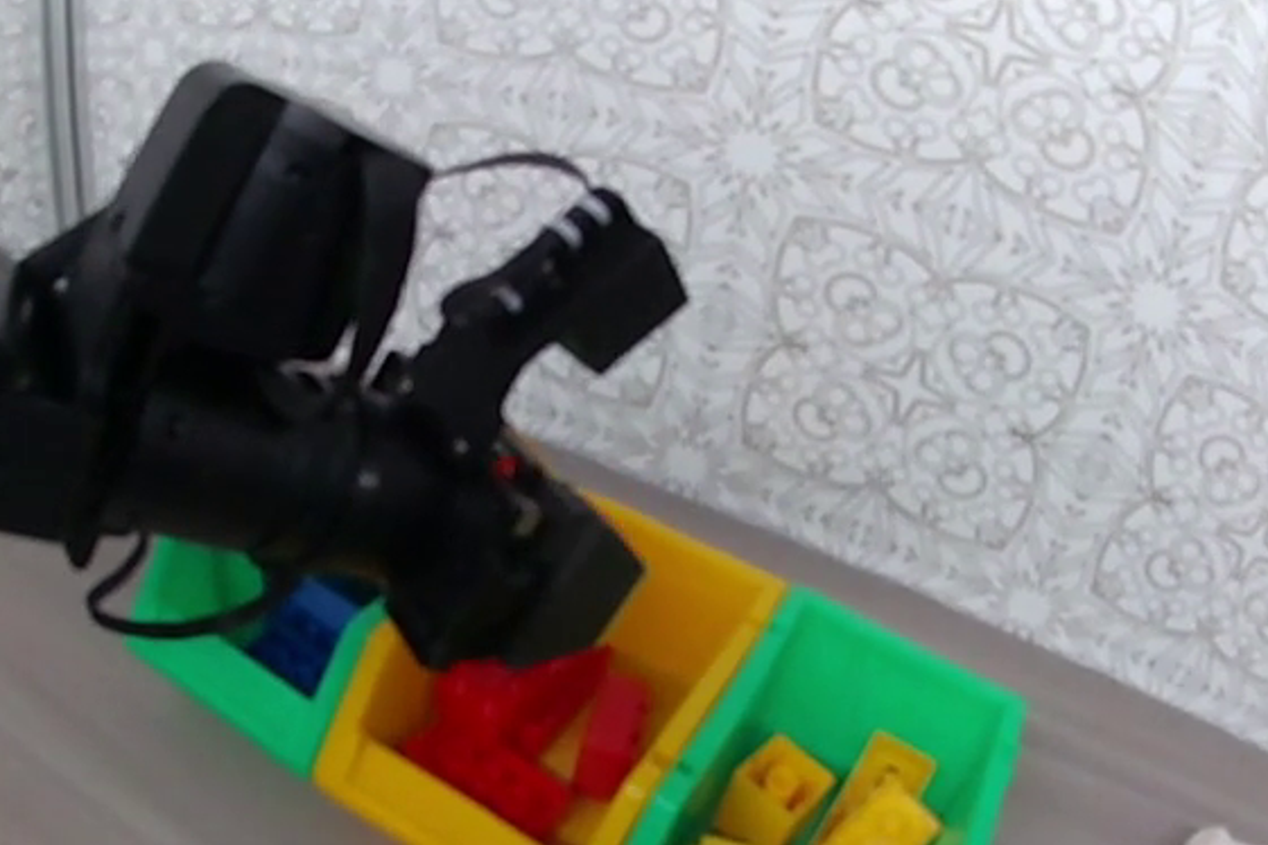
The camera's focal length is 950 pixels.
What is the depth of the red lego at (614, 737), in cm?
42.2
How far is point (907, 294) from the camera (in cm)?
47.9
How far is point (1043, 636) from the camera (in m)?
0.531
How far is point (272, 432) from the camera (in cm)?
24.2
